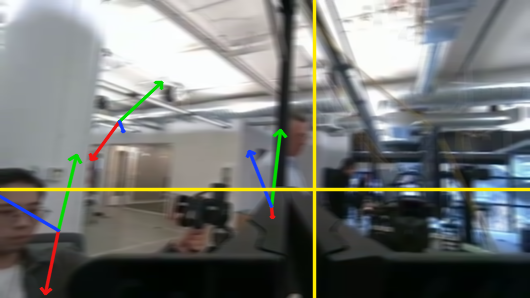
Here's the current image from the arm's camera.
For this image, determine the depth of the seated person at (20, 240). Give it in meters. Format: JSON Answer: {"value_m": 0.75}
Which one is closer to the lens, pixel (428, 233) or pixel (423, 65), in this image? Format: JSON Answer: {"value": "pixel (428, 233)"}
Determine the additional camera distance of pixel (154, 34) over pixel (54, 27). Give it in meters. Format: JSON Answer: {"value_m": 1.16}
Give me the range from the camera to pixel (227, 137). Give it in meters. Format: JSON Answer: {"value_m": 5.88}
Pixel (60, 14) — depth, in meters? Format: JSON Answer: {"value_m": 2.28}
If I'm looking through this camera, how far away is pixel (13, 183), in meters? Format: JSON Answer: {"value_m": 0.75}
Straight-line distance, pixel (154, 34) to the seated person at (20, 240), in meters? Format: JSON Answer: {"value_m": 3.26}
